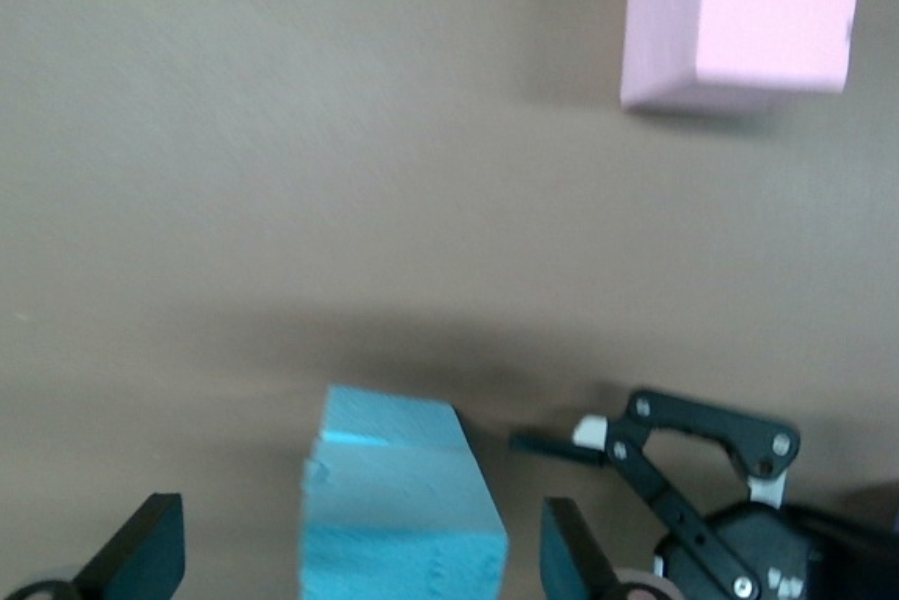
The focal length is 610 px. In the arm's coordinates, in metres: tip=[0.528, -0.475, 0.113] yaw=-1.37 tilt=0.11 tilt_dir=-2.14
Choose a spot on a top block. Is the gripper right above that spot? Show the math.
Top block: at (395, 527)
Going straight down, the gripper lands at: (359, 370)
Gap right in the image ≈ 0.008 m
Gap up in the image ≈ -0.009 m
Image right, in the arm's axes = (cos(yaw), sin(yaw)) = (cos(-1.37), sin(-1.37)) = (0.199, -0.980)
Image up, in the arm's axes = (-sin(yaw), cos(yaw)) = (0.980, 0.199)
Move = gap right * image right + gap up * image up = 0.008 * (0.199, -0.980) + (-0.009) * (0.980, 0.199) = (-0.007, -0.010) m
New position = tip + move = (0.528, -0.475) + (-0.007, -0.010) = (0.521, -0.485) m
Length of the move = sqrt((-0.007)^2 + (-0.010)^2) = 0.012 m
Lined up (within 0.02 m)? 0.012 < 0.02, so yes
